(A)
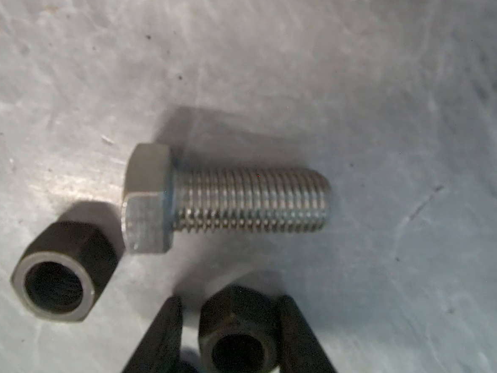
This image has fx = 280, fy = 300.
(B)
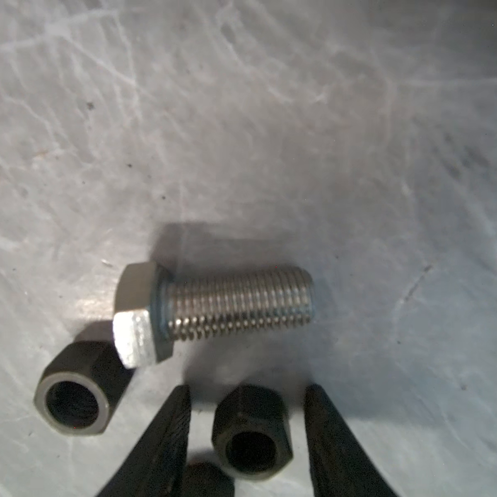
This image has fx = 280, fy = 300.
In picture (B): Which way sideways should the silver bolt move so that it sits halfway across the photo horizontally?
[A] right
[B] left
A
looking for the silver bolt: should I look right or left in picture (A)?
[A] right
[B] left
B
